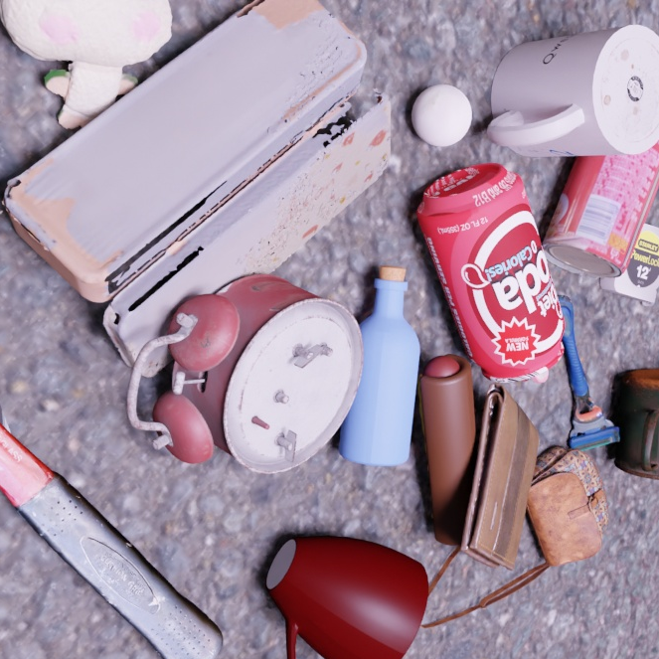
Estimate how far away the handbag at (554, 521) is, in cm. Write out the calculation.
Edge pixels: (560, 446), (435, 626)
Real size ≈ 17.5 cm
Size in pixels = √((560 − 435)² + (626 − 446)²) = 219 px
Focal length ≈ 910 px
Distance = focal length × real size ÷ size in pixels = 910 × 17.5 ÷ 219 = 72.7 cm
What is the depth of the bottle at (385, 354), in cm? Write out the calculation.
Edge pixels: (394, 266), (371, 466)
Real size ≈ 13.5 cm
Size in pixels = √((394 − 371)² + (466 − 266)²) = 201 px
Distance = focal length × real size ÷ size in pixels = 910 × 13.5 ÷ 201 = 61.1 cm
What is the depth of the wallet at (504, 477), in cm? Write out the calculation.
Edge pixels: (513, 399), (487, 564)
Real size ≈ 12.3 cm
Size in pixels = √((513 − 487)² + (564 − 399)²) = 167 px
Distance = focal length × real size ÷ size in pixels = 910 × 12.3 ÷ 167 = 67.0 cm
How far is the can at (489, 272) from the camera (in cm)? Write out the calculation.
Edge pixels: (466, 167), (537, 381)
Real size ≈ 15.8 cm
Size in pixels = √((537 − 466)² + (381 − 167)²) = 225 px
Distance = focal length × real size ÷ size in pixels = 910 × 15.8 ÷ 225 = 63.9 cm
